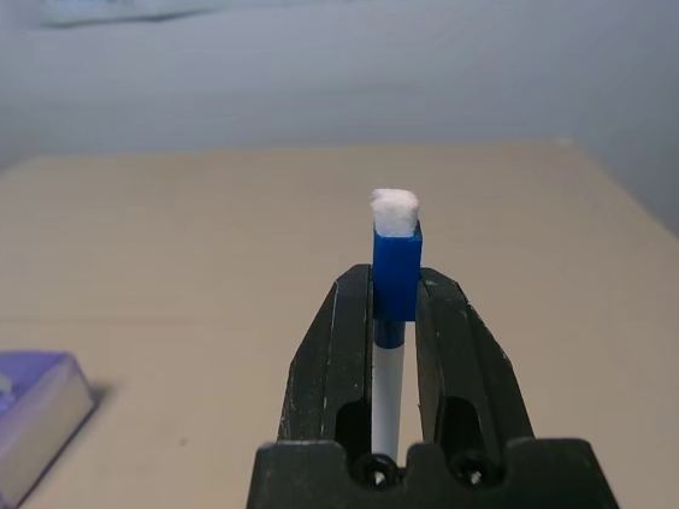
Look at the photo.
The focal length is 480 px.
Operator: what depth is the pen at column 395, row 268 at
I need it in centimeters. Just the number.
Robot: 11.6
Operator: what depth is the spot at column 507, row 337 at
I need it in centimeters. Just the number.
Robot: 45.0
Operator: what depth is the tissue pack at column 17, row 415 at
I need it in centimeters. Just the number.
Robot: 32.9
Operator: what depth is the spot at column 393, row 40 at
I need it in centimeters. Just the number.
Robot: 124.1
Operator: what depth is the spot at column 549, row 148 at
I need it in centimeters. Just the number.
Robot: 94.0
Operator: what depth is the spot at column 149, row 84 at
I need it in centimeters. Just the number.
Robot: 135.2
